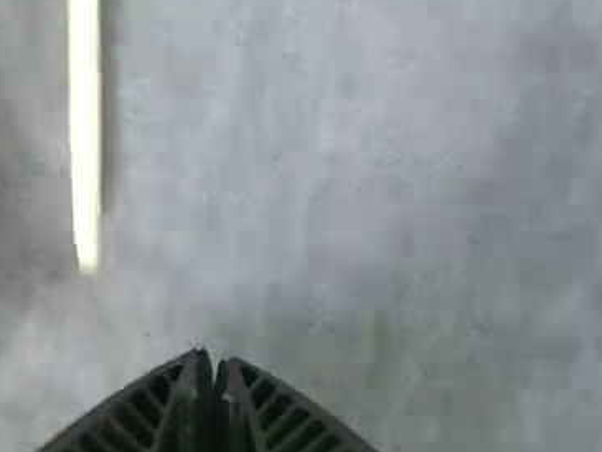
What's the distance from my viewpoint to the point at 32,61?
Maybe 16.1 centimetres.

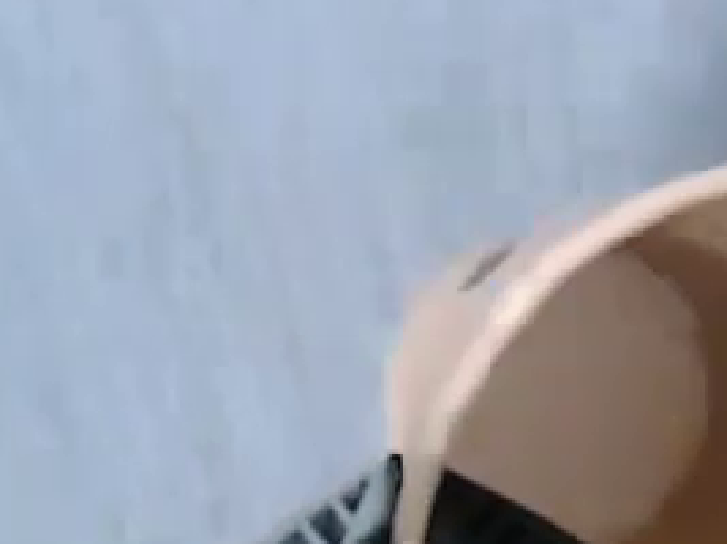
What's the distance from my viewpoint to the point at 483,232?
Maybe 36.1 centimetres.

